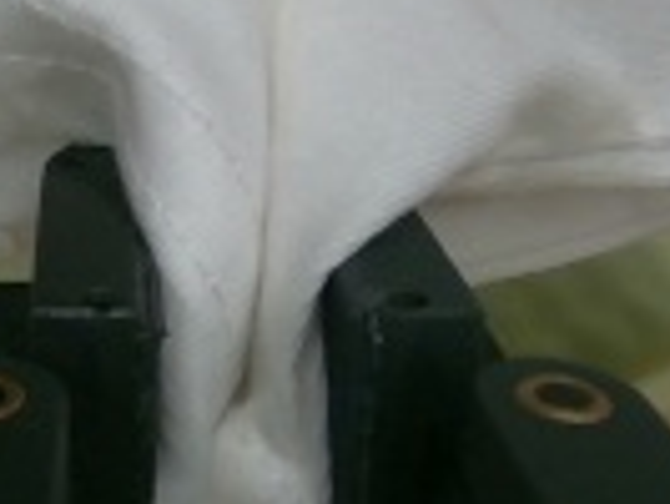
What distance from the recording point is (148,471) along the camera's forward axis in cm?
8.2

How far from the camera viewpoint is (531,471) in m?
0.068

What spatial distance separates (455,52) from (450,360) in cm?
3.0

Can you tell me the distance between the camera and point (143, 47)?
0.288 ft

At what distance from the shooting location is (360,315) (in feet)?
0.266

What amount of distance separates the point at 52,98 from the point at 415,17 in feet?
0.112

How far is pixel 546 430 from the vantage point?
0.072 m

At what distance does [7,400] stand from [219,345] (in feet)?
0.066

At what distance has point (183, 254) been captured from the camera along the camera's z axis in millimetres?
86

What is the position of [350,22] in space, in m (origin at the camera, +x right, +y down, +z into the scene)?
(0.001, -0.020, 0.096)

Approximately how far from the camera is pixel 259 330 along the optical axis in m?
0.089

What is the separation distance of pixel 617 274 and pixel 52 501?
24.2 cm

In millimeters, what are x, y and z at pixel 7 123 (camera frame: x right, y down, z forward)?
(-33, -13, 108)

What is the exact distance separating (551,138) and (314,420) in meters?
0.040

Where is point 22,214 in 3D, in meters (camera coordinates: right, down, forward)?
(-0.034, -0.004, 0.116)

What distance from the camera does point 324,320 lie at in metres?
0.089

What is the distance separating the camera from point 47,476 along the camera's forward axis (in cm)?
6.3
